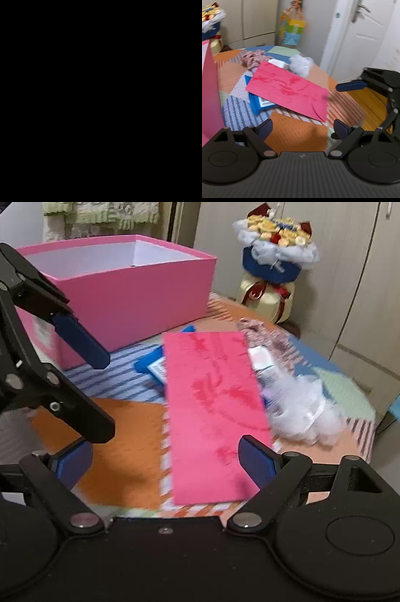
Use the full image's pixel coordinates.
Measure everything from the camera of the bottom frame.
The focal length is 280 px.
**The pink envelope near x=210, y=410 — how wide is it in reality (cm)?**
Maybe 8.8 cm.

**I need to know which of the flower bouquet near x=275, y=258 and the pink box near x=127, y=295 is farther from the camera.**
Looks like the flower bouquet.

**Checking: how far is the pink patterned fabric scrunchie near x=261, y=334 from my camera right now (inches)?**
Maybe 13.8 in.

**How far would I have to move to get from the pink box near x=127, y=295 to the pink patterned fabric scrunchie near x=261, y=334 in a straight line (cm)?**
That's roughly 18.1 cm.

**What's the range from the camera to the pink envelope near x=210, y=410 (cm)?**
I'd say 24.0 cm.

